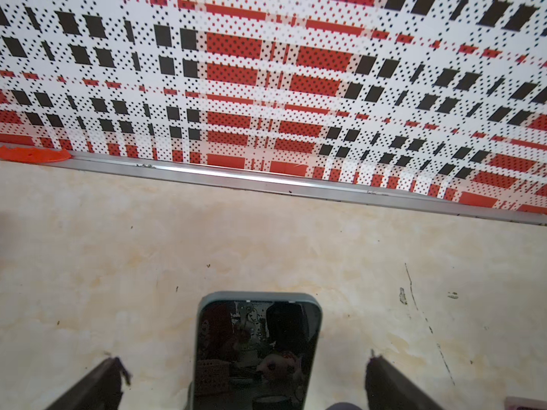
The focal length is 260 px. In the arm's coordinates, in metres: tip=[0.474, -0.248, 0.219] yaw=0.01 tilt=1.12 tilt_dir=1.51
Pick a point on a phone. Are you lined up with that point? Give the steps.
Phone: pixel (257, 330)
Going straight down, the gripper lands at: (227, 394)
Offset right in the image ≈ 0.013 m
Offset up in the image ≈ 0.026 m
Image right, in the arm's axes = (cos(yaw), sin(yaw)) = (cos(0.01), sin(0.01)) = (1.000, 0.010)
Image up, in the arm's axes = (-sin(yaw), cos(yaw)) = (-0.010, 1.000)
Move = offset right × image right + offset up × image up = 0.013 × (1.000, 0.010) + 0.026 × (-0.010, 1.000) = (0.013, 0.026) m
Goal = tip + move = (0.474, -0.248) + (0.013, 0.026) = (0.487, -0.222) m
Distance to move = √(0.013² + 0.026²) = 0.029 m
Lined up (within 0.02 m)? 0.029 ≥ 0.02, so no
